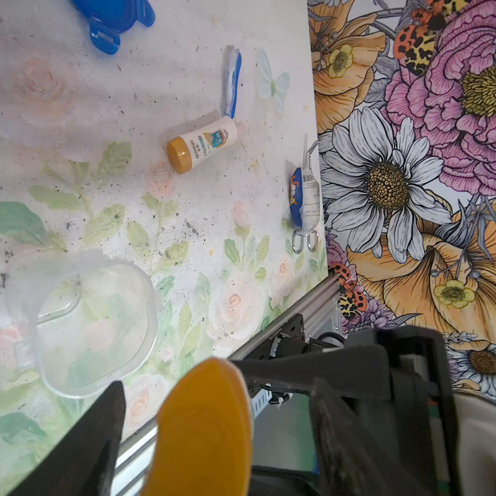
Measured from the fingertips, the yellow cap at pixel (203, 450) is 3.1 cm away.
